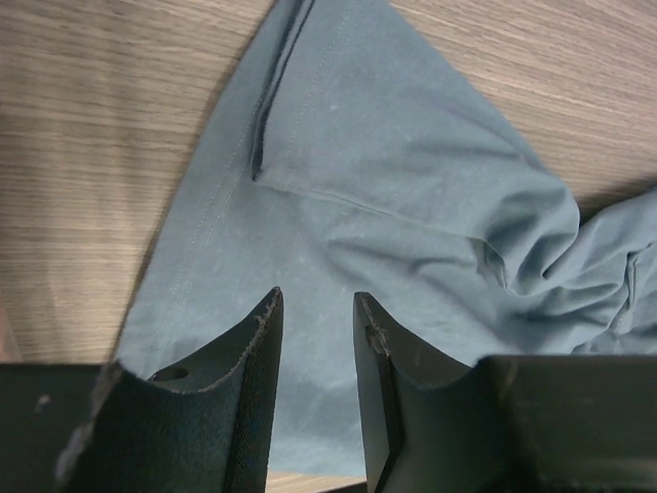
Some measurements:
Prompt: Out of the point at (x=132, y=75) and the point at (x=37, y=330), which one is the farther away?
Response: point at (x=37, y=330)

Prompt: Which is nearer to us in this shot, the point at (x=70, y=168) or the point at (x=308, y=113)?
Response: point at (x=70, y=168)

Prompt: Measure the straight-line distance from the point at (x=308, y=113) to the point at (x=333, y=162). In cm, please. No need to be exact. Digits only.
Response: 3

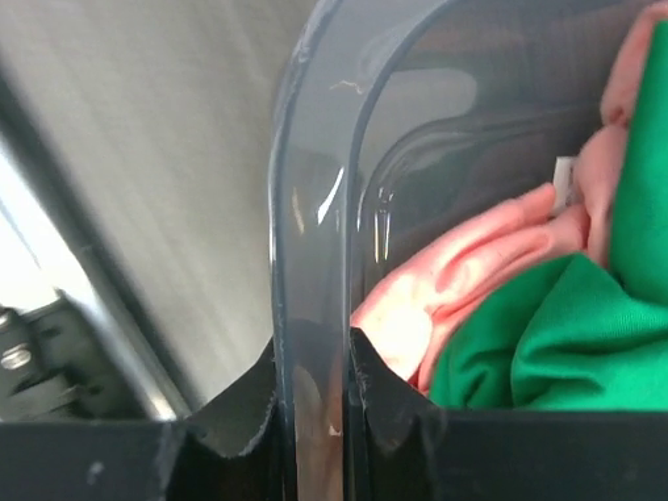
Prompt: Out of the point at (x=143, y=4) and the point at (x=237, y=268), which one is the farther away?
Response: point at (x=237, y=268)

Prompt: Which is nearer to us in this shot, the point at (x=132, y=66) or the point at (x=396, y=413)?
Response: point at (x=396, y=413)

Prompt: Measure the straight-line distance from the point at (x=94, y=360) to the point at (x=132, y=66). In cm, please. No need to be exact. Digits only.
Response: 16

